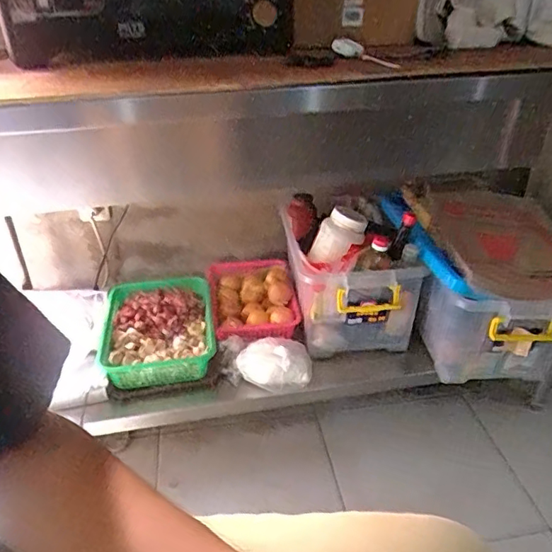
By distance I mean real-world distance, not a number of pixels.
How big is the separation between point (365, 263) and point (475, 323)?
26.5cm

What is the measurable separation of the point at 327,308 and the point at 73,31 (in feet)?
2.354

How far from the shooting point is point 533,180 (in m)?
1.274

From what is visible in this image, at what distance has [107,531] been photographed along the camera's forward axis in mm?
320

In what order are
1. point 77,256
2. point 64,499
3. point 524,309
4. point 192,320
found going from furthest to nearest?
point 77,256 → point 192,320 → point 524,309 → point 64,499

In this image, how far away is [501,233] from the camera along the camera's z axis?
1257 millimetres

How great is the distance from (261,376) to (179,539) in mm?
818

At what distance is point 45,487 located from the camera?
0.334 metres

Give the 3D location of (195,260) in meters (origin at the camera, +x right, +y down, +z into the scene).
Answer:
(-0.238, -0.045, 1.525)

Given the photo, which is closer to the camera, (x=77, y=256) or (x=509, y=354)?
(x=509, y=354)

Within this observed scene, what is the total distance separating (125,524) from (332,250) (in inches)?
37.13

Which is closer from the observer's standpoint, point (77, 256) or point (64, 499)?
point (64, 499)

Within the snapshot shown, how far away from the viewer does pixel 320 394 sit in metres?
1.163

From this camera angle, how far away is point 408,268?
1123mm

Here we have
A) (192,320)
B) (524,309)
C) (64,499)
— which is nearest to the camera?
(64,499)

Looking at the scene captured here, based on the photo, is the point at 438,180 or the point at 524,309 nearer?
the point at 524,309

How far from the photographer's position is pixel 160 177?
147.6cm

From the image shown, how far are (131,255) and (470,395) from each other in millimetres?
1004

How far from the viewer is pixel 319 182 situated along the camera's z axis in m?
1.216

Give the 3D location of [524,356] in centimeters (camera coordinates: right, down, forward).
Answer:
(54.5, 17.6, 113.0)

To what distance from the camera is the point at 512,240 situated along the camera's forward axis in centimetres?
123.8

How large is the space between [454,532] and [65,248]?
4.392 feet

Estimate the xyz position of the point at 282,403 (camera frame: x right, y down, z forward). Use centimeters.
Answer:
(1.5, 29.1, 117.9)
